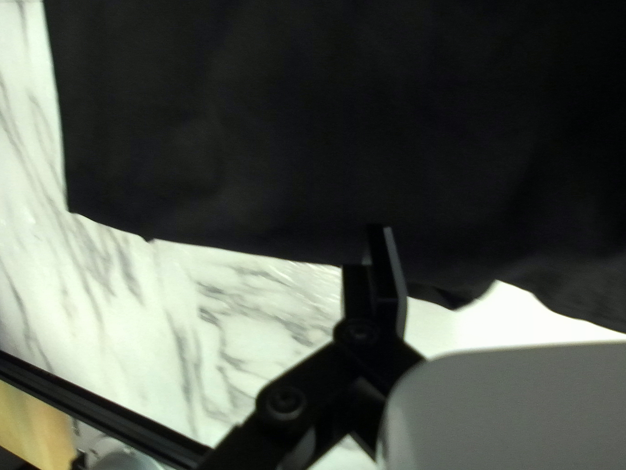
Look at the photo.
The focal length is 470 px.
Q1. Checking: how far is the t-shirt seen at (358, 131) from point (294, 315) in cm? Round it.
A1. About 12 centimeters

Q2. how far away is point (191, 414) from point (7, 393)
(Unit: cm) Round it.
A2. About 28 centimeters

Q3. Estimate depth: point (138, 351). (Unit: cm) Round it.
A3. About 37 centimeters

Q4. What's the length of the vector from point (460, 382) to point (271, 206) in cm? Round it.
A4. About 18 centimeters

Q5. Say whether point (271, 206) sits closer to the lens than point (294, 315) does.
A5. Yes

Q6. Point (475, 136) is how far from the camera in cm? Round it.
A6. About 19 centimeters

